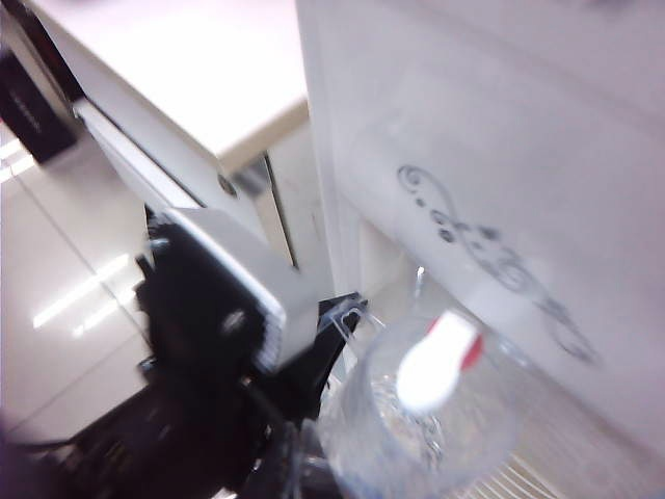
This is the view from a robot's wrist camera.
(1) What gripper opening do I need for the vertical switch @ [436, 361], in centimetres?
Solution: About 2.1 centimetres
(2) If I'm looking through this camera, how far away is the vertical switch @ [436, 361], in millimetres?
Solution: About 185 millimetres
